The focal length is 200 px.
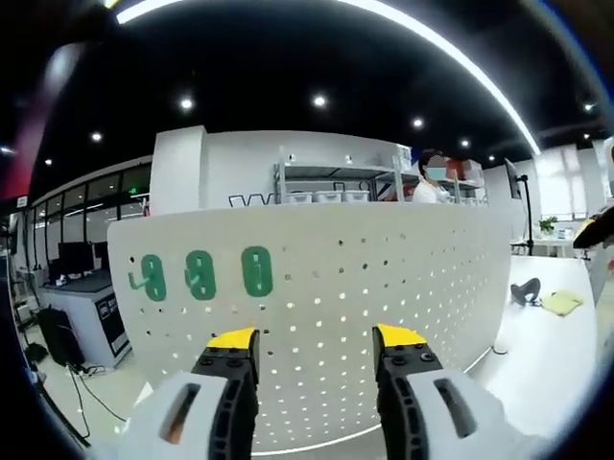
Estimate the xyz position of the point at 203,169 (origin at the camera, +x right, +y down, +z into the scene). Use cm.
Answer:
(-138.2, -83.8, 223.3)

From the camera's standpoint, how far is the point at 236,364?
70 mm

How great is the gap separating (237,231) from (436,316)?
0.274 meters

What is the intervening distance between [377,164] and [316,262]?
3.308m

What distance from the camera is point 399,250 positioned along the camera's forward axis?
208 millimetres

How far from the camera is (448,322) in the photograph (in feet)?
0.789

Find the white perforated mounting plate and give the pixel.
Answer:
[384,279]

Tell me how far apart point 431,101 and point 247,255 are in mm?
3413

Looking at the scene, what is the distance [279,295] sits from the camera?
17.5 cm

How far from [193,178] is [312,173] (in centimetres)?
145.7

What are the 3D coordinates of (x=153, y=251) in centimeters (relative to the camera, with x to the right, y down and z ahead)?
(-14.5, 1.5, 14.3)

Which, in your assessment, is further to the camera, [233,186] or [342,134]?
[342,134]

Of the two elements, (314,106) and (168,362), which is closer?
(168,362)

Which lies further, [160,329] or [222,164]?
[222,164]

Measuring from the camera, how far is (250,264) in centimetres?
16.8

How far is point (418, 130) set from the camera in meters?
2.974

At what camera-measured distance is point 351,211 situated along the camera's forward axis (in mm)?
192

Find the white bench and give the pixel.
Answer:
[552,330]

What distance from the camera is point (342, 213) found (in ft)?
0.620
